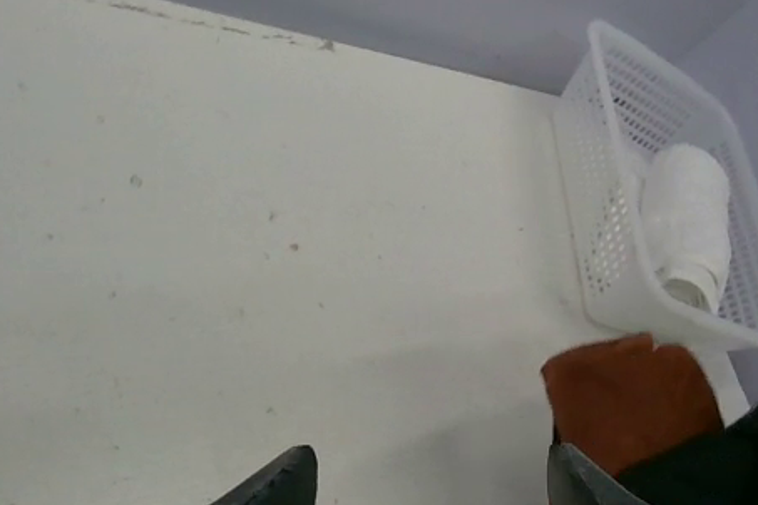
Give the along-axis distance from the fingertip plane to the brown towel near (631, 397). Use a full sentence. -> The approach depth from the fingertips to the brown towel is about 14.0 cm.
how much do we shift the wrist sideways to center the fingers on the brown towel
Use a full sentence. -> Seen from the wrist camera, the brown towel is offset from the fingertips by 10.0 cm to the right.
